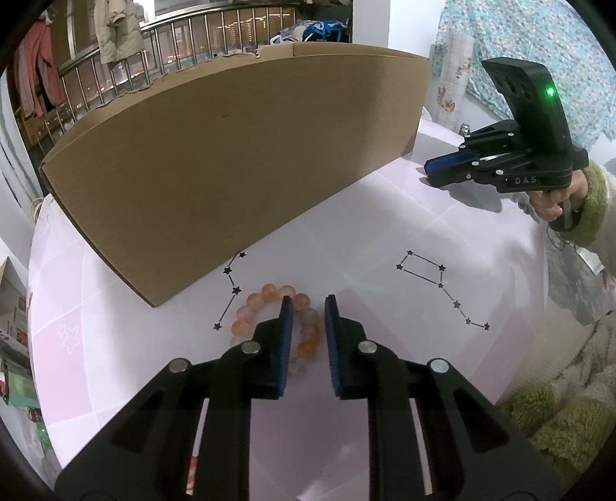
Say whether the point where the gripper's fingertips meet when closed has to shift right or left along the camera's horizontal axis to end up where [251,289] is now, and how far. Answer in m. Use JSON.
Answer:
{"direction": "left", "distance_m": 0.035}

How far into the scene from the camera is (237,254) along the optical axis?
0.156m

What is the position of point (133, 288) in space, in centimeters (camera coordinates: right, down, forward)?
(-10.5, 2.5, 11.0)

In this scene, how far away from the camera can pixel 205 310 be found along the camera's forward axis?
0.130 metres

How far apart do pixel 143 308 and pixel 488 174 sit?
0.288 m

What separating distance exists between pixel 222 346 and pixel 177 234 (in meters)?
0.065

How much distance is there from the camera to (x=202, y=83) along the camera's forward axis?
0.230ft

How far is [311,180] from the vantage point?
6.43 inches

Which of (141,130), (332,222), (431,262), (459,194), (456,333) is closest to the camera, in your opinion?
(141,130)

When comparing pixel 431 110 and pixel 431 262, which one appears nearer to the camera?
pixel 431 262

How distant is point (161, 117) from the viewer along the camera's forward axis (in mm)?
68

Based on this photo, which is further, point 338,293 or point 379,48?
point 379,48

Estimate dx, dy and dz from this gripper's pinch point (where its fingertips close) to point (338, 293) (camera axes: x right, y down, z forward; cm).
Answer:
(1.7, -0.7, 0.7)

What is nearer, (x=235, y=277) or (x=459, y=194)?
(x=235, y=277)

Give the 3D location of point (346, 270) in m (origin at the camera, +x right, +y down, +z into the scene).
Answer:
(0.023, 0.016, 0.148)

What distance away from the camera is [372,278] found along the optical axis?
0.143 metres

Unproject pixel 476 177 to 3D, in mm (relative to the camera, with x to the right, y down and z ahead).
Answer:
(149, -61, 167)

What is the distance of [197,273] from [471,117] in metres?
1.769

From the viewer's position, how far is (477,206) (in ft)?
0.626

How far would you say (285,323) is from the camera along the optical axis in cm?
9.5

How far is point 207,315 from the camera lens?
5.03 inches

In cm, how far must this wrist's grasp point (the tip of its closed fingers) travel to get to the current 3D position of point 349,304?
2.3

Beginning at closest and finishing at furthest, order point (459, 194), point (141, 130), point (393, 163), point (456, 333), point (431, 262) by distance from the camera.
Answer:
point (141, 130), point (456, 333), point (431, 262), point (459, 194), point (393, 163)

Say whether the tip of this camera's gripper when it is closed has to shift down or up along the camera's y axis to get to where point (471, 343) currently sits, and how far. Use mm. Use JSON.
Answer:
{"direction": "down", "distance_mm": 25}

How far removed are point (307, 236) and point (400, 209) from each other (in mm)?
81

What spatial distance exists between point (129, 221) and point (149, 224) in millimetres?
12

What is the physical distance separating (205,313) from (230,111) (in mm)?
111
